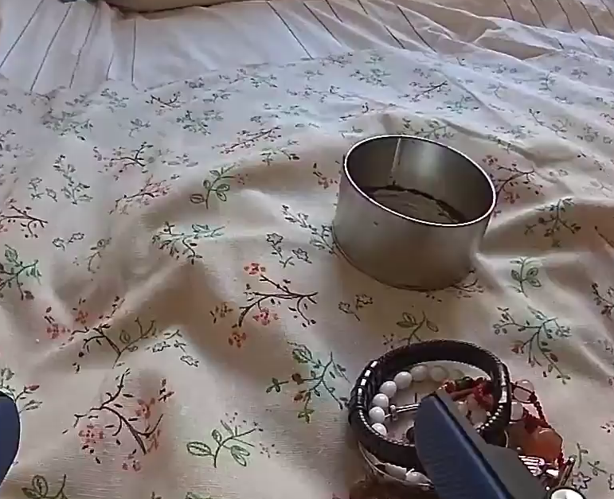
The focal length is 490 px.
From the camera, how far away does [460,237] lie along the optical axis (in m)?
0.27

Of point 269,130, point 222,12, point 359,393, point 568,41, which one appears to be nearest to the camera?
point 359,393

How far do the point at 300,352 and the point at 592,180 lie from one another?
0.905ft

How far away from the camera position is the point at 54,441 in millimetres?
182

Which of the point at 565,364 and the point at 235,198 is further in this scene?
the point at 235,198

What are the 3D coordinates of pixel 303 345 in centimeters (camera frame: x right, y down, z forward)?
(-0.1, 4.6, 23.4)

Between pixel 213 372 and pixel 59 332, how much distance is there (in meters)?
0.11

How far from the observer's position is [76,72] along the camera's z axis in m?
0.59

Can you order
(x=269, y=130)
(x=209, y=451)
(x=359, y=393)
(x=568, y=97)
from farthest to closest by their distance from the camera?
(x=568, y=97), (x=269, y=130), (x=359, y=393), (x=209, y=451)

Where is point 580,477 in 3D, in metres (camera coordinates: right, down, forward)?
(0.126, 0.097, 0.175)

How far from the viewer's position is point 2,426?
90 millimetres

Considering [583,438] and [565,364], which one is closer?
[583,438]

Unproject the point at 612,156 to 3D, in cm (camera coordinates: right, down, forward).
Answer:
(28.1, -8.3, 37.8)

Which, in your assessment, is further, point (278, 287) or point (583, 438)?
point (278, 287)

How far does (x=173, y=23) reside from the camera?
2.421 ft

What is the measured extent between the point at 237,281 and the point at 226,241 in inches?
1.36

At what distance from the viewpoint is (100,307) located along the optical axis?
279 mm

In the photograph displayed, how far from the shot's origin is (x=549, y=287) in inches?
10.97

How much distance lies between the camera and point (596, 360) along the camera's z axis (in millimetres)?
234

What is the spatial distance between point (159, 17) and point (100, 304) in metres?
0.74

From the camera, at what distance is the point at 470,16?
69.3 cm

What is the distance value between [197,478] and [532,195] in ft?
0.95

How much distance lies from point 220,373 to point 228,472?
6.7 cm
